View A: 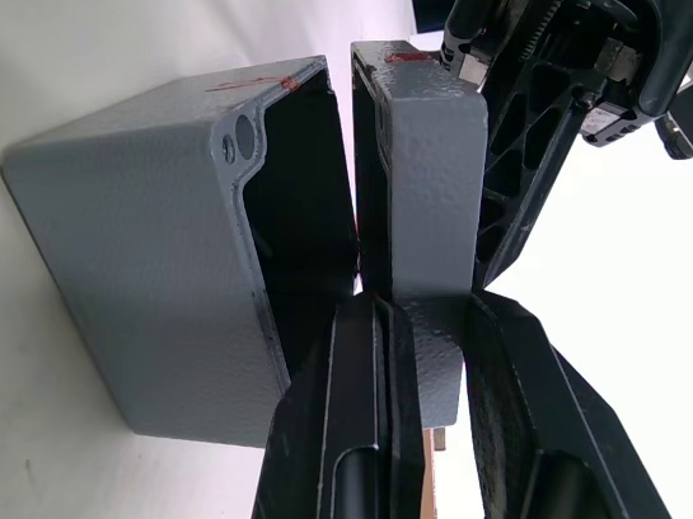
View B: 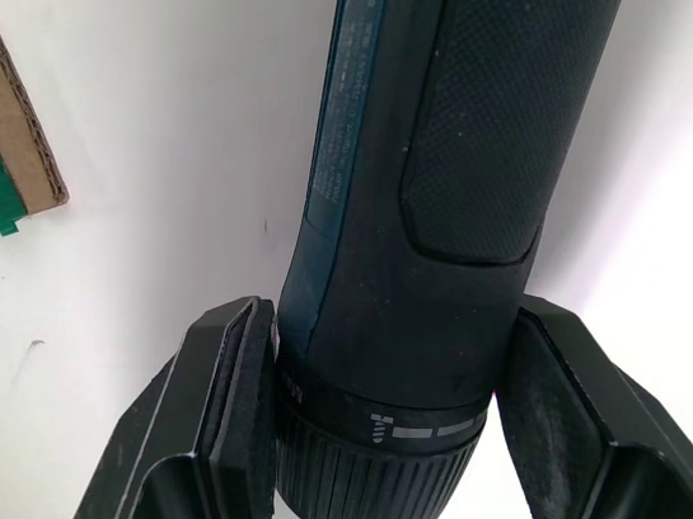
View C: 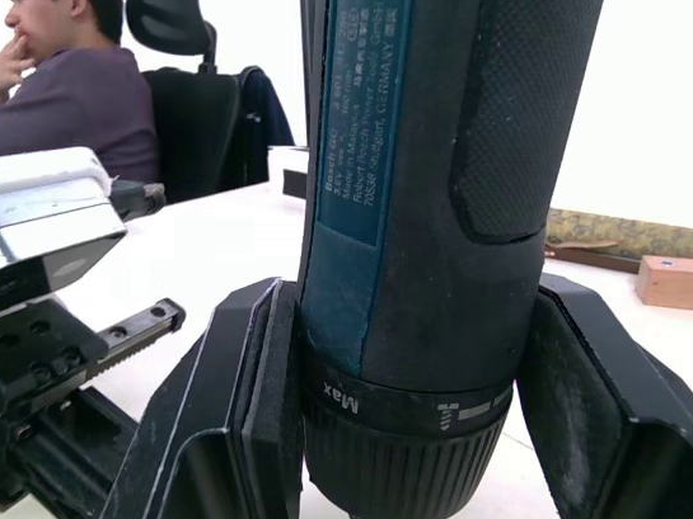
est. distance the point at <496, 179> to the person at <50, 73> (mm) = 1056
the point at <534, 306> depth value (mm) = 80
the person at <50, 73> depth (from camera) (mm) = 901
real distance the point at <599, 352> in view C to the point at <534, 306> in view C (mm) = 15
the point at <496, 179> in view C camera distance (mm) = 62
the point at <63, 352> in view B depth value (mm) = 133
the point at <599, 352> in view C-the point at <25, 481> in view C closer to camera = point at <599, 352> in view C
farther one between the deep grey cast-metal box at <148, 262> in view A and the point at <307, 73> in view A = point at <307, 73> in view A
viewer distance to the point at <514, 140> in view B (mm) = 65
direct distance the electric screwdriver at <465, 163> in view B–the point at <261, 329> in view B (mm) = 40
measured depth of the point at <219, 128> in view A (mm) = 76
